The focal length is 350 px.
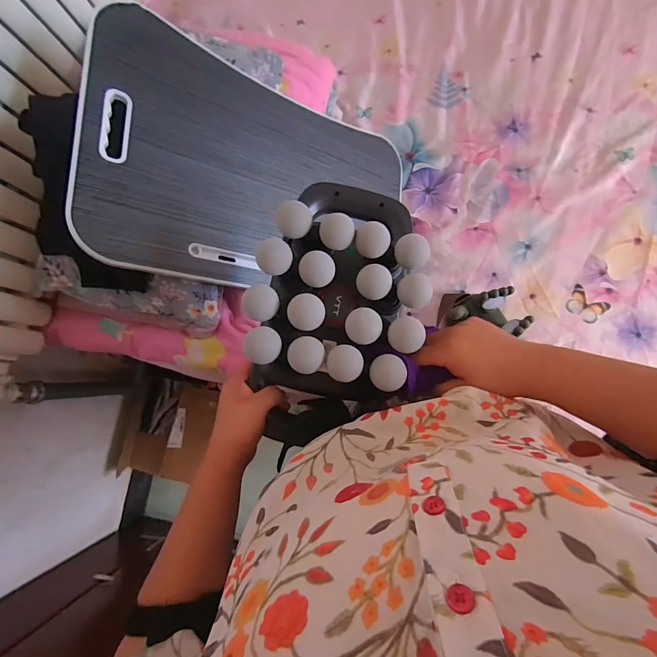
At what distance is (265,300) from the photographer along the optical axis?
1.063 ft

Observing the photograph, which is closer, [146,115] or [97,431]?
[146,115]

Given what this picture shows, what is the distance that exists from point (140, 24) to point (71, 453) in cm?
96.4

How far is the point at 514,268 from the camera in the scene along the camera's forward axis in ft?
2.44

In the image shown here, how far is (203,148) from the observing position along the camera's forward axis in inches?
23.27

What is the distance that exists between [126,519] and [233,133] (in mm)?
1252

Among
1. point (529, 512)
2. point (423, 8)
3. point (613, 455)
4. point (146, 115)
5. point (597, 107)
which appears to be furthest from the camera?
point (423, 8)

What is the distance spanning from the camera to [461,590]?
0.472ft

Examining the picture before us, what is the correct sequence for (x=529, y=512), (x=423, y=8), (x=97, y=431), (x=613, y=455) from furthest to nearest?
(x=97, y=431) → (x=423, y=8) → (x=613, y=455) → (x=529, y=512)

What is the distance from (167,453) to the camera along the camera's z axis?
1145 millimetres

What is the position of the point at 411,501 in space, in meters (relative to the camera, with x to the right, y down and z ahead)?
(0.047, 0.097, 0.189)

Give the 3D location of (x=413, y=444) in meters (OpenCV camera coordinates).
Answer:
(0.070, 0.096, 0.280)

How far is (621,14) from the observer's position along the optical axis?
784 mm

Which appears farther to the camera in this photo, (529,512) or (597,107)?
(597,107)

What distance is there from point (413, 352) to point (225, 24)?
110.0cm

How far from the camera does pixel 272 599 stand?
6.98 inches

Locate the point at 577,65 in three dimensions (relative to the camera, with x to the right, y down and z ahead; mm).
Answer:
(561, -591, 774)

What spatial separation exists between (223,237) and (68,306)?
37.6cm

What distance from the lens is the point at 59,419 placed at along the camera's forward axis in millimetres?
882

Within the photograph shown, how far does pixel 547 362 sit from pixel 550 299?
526 mm

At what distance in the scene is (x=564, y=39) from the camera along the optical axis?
788 millimetres

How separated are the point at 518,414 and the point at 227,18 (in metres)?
1.20

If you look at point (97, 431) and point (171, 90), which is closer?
point (171, 90)
